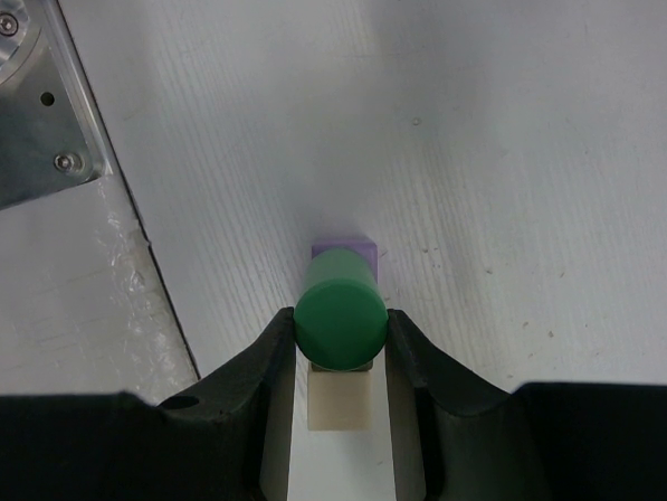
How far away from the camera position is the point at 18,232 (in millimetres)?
212

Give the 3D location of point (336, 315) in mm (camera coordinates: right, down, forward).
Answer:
(1, 20, 134)

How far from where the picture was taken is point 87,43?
0.689 feet

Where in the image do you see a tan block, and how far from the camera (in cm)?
[340, 403], 20.5 cm

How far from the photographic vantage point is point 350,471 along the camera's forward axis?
0.239 meters

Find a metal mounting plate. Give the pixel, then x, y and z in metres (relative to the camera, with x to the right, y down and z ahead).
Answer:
(27,103), at (-0.138, -0.066, 0.201)

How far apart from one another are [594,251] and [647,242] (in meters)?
0.029

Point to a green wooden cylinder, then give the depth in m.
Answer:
(340, 319), 0.134 m

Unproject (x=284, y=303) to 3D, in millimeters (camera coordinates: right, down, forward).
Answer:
(-25, 27, 227)

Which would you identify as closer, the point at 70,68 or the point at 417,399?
the point at 417,399

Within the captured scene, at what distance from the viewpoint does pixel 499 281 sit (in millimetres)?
229

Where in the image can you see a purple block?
(368,253)

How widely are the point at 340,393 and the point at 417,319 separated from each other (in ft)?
0.188

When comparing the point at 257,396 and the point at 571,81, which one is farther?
the point at 571,81

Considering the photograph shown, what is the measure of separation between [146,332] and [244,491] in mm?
177

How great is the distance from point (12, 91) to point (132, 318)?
4.53 inches

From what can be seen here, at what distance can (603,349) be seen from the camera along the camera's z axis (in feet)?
0.770

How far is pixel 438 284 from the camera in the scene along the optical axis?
0.750 feet

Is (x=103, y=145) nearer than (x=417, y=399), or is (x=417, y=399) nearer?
(x=417, y=399)

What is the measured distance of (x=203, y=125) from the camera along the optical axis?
216 millimetres

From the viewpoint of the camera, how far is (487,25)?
0.703ft
